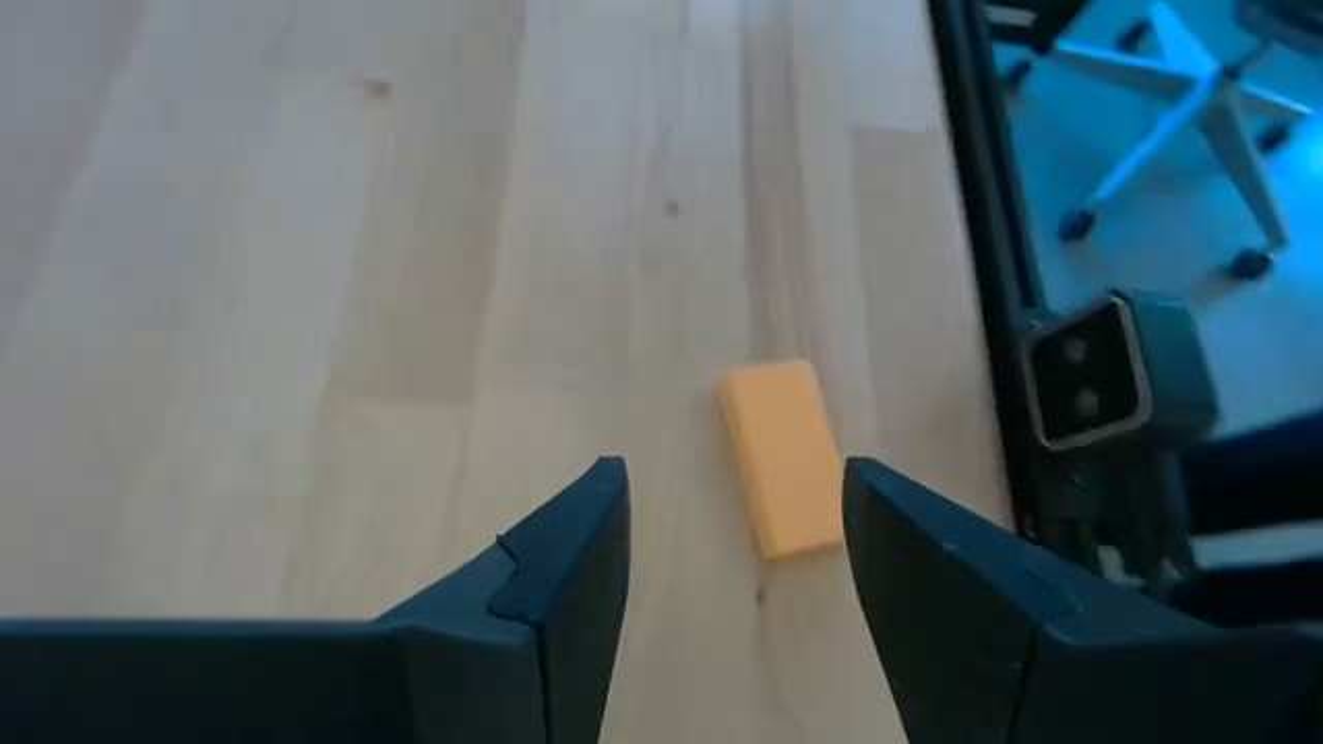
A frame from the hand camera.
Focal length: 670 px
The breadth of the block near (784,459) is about 34 mm.
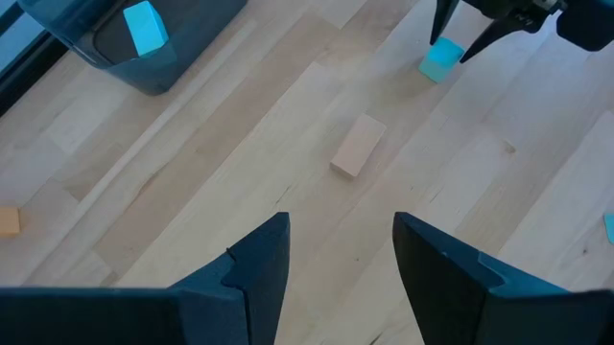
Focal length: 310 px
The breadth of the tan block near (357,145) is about 31 mm.
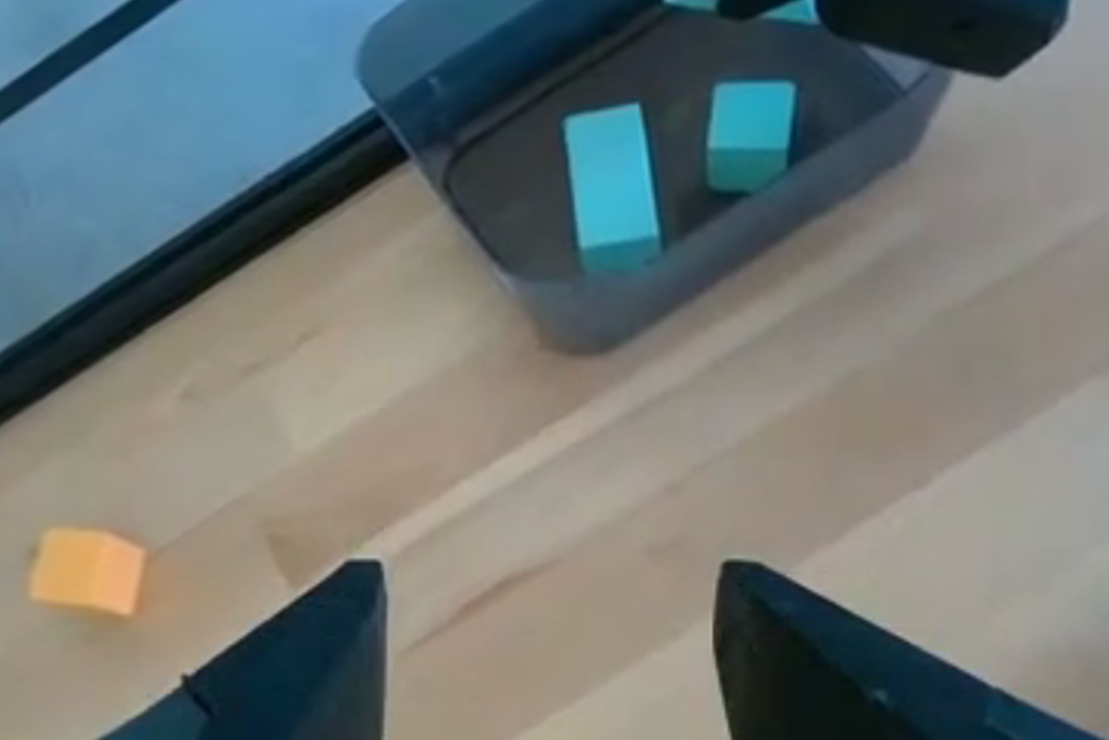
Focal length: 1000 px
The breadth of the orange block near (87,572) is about 43 mm.
